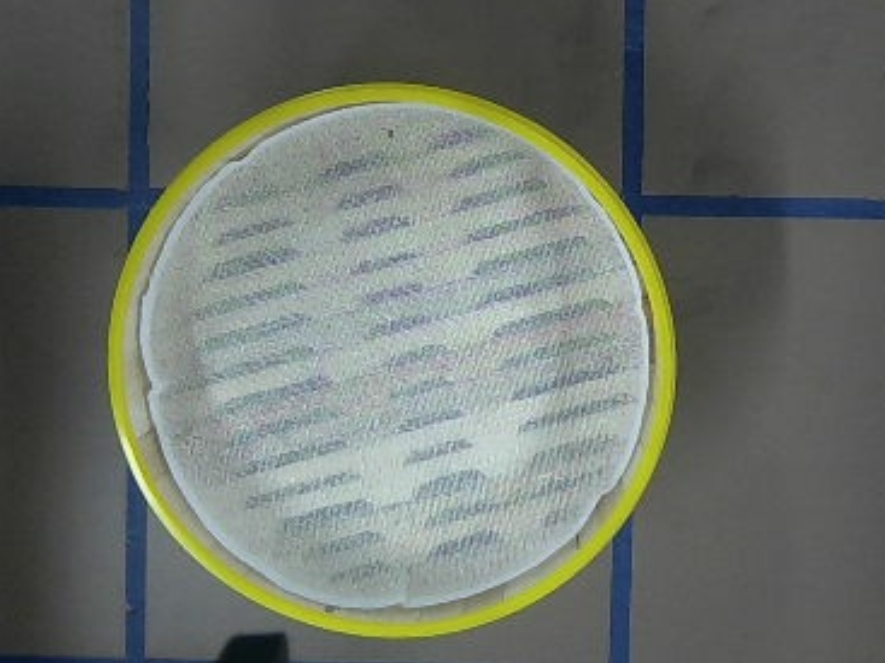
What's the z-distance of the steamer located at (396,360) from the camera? 47.0 centimetres
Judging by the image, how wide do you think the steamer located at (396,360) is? 22.6 centimetres
